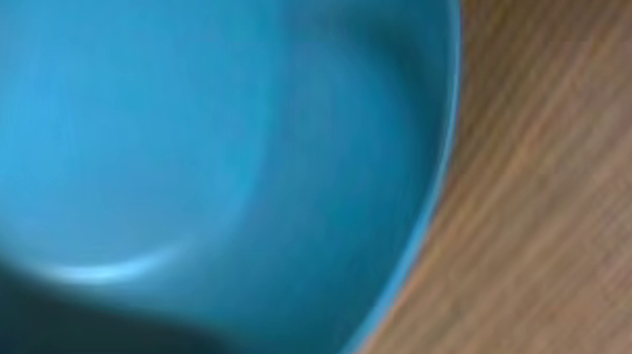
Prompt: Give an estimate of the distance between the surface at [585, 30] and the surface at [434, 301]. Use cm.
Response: 7.7

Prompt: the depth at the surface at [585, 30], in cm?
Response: 17.7

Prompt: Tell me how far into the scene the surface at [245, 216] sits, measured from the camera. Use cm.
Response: 18.4

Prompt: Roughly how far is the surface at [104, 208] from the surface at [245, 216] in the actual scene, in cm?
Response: 4.2

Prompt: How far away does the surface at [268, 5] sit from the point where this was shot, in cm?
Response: 18.0

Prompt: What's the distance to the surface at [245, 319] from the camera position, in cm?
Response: 17.6

